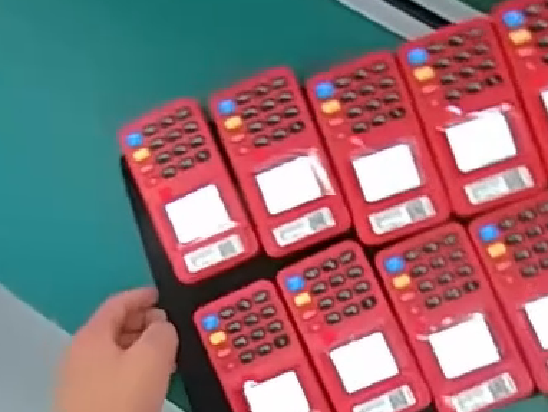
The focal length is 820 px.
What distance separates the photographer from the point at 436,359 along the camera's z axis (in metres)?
0.55

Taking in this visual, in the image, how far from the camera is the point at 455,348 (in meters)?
0.55

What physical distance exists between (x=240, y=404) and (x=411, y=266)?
0.15m

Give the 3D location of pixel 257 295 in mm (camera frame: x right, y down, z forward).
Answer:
(-12, 62, 567)

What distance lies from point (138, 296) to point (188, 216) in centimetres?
6.8

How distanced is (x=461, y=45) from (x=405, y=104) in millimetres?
52

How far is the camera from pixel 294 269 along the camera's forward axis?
1.845 ft

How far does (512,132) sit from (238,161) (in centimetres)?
17.8

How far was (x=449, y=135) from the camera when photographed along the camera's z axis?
1.841 feet

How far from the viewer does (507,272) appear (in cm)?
55.3

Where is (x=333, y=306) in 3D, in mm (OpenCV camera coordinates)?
(39, 68, 557)

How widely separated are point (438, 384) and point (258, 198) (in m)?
0.17

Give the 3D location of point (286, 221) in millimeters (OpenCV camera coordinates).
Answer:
(7, 11, 561)

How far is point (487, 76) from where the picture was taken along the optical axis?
0.56 metres

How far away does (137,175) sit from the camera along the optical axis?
0.57 m

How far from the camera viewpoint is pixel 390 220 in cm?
55.4

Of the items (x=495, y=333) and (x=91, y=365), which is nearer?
(x=91, y=365)

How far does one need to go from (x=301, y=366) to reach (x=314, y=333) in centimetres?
2.4

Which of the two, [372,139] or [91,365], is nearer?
[91,365]

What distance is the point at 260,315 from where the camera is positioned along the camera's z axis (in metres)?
0.56
